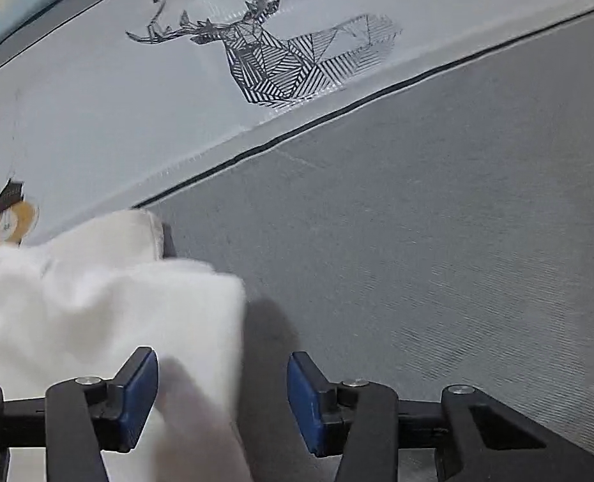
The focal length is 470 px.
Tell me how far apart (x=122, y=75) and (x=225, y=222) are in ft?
0.647

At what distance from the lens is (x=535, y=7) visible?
292 mm

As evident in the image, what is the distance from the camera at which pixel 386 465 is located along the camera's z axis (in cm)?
6.8

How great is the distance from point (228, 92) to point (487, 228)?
0.642 ft

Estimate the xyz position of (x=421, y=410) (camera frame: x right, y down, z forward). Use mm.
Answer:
(26, 34, 91)

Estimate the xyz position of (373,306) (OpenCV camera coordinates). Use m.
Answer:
(0.036, 0.030, 0.224)

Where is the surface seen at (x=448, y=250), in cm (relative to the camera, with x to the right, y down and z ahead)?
(7.4, 0.4, 22.7)

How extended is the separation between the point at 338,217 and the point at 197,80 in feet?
0.549

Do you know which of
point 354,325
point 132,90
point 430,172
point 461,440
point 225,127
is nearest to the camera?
point 461,440

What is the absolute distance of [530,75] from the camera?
265mm

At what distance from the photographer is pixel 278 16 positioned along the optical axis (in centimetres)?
35.3

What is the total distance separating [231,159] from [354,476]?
0.246m

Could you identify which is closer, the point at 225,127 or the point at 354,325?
the point at 354,325

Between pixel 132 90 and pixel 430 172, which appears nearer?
pixel 430 172

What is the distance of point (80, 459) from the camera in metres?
0.063

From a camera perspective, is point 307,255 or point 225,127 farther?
point 225,127

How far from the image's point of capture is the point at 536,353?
192mm

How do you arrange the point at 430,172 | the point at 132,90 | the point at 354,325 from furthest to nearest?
1. the point at 132,90
2. the point at 430,172
3. the point at 354,325

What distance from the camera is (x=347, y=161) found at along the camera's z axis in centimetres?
26.8

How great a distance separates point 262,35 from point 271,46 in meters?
0.017

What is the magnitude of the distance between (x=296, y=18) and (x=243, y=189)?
6.34 inches

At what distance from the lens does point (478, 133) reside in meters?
0.255

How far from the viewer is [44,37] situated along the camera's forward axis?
46.8cm
